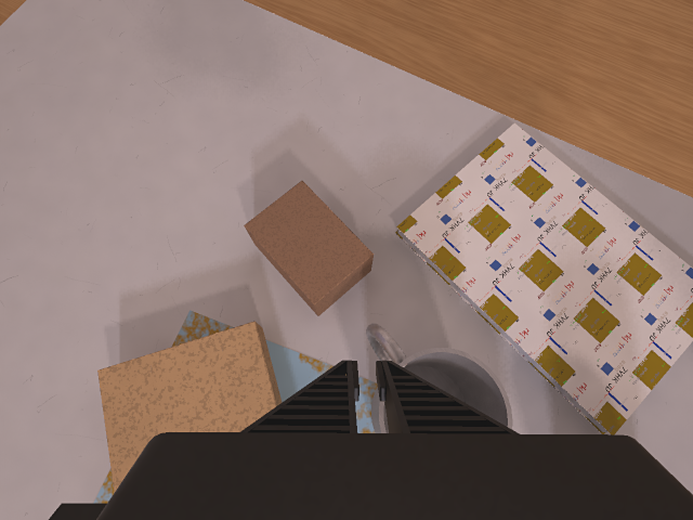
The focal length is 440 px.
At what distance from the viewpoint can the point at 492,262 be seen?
39.8 centimetres

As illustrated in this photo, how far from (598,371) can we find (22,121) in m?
0.61

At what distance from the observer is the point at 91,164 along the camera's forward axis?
45.0 cm

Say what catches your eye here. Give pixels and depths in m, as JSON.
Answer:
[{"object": "box", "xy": [310, 247], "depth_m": 0.368}, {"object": "book", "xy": [559, 275], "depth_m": 0.394}]

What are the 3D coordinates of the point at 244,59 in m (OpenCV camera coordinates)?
(-0.114, -0.224, 0.491)

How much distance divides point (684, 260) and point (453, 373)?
0.839 ft

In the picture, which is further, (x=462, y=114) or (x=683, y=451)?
(x=462, y=114)

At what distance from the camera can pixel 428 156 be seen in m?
0.45

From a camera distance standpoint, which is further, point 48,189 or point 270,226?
point 48,189

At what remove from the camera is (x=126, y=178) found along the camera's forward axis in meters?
0.44

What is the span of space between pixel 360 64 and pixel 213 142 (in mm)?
182

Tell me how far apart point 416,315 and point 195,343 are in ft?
0.63

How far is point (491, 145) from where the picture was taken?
43.7cm

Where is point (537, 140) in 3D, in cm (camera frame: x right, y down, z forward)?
(19.8, -12.4, 45.6)

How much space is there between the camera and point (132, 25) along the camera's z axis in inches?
19.96

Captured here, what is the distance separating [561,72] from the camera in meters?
1.28

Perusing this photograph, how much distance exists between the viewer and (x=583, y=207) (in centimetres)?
41.5

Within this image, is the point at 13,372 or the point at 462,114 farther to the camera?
the point at 462,114
